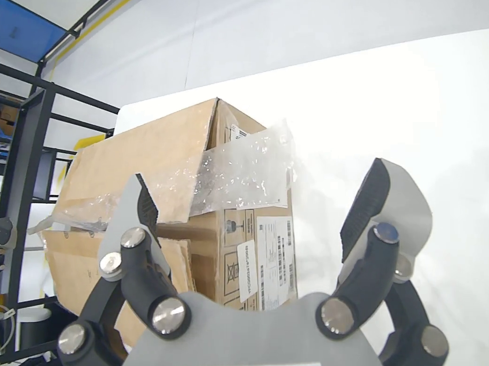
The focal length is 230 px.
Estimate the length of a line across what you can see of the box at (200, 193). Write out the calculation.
Actual size ≈ 32.4 cm
Opposite edges: (87, 147), (292, 231)
Size in pixels = √((292 - 87)² + (231 - 147)²) = 222 px
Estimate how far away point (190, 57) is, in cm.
149.9
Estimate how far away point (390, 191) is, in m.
0.080
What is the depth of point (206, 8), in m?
1.540
